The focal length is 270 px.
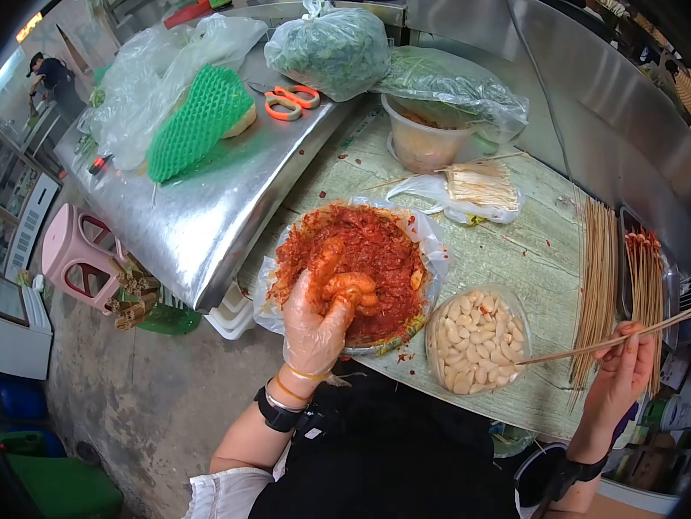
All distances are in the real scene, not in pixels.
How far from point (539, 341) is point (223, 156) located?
602 millimetres

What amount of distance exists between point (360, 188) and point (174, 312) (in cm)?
77.9

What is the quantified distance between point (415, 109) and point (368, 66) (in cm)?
10.0

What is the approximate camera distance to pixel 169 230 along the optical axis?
32.4 centimetres

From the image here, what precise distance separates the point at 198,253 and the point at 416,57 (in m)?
0.445

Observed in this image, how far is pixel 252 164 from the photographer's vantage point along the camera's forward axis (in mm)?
349

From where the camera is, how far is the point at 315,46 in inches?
11.39

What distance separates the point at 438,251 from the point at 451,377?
16.2cm

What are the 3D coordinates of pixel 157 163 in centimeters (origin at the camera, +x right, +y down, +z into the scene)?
(-30.0, -15.1, 32.6)

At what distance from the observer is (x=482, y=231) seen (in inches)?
16.53

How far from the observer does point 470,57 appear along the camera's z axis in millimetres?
378

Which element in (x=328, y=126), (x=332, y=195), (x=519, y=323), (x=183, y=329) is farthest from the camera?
(x=183, y=329)

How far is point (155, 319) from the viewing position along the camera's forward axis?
719mm

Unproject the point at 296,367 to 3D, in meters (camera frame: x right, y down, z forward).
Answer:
(-0.053, 0.114, 0.263)

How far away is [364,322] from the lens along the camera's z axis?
369 millimetres

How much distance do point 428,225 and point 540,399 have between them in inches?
14.34

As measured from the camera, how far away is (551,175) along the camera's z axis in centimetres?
45.8

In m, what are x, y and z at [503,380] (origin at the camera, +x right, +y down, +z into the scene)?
(0.209, 0.161, 0.282)

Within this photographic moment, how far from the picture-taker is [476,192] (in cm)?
40.2

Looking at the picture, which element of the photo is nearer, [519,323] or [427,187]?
[519,323]

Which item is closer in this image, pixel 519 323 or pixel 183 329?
pixel 519 323

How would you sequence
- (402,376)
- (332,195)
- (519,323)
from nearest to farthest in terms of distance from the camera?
1. (519,323)
2. (402,376)
3. (332,195)
